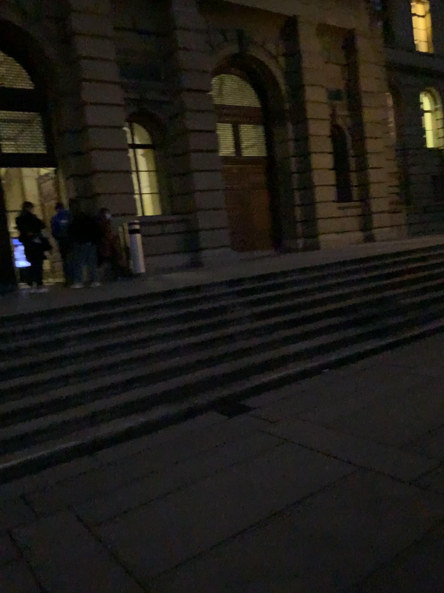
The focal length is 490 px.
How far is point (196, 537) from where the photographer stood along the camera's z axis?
2779 mm

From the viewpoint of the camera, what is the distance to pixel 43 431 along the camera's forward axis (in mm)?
4488

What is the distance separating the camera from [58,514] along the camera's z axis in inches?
127

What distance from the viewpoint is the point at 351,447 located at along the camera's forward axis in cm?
370

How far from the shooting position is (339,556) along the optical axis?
2.47 meters

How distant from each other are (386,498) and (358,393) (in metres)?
1.93

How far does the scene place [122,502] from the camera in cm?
327

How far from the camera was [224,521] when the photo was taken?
2912 mm

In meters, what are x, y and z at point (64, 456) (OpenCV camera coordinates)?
(-1.31, 1.40, 4.14)

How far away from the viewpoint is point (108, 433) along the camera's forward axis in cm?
445

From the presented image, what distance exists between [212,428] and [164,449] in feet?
1.76

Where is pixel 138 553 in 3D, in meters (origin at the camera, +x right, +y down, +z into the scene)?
(-0.45, 1.44, 2.69)

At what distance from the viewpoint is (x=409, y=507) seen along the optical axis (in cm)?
281

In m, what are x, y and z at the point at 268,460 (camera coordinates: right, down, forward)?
(0.35, 1.26, 3.66)
